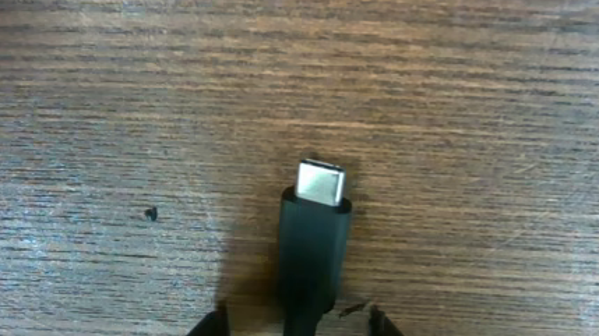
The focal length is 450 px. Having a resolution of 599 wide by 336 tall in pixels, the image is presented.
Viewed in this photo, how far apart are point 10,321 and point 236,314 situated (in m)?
0.051

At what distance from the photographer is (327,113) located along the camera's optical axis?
0.077 metres

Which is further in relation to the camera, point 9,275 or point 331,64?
point 9,275

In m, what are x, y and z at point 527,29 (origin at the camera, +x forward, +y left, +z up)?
(0.070, -0.035, 0.021)

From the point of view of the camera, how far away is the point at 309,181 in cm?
7.9

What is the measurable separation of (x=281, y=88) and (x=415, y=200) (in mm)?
31

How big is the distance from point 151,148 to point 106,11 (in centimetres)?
2.4

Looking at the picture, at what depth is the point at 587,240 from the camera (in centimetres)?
8.4

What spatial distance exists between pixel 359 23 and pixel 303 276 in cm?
4.7

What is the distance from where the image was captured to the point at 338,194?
7.9 cm

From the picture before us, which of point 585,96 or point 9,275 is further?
point 9,275

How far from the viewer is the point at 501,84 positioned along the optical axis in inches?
2.88

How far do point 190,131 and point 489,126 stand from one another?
51mm

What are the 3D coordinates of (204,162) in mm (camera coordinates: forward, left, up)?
(81, 17, 1)

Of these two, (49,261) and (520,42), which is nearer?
(520,42)

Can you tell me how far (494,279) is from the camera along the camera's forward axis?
8.9cm

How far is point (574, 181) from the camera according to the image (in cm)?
7.9

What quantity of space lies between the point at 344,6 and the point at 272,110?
0.067 ft

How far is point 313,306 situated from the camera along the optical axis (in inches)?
3.48

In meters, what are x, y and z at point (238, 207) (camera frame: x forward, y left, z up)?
(0.085, 0.011, -0.007)

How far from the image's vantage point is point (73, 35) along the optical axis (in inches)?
2.88
